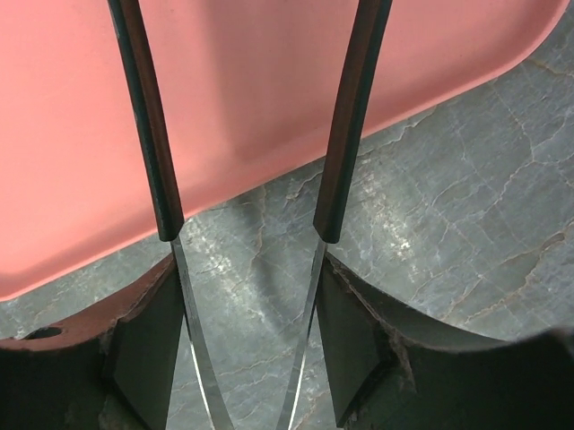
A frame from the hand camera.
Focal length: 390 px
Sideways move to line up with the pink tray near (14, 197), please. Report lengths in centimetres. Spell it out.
Left twelve centimetres.
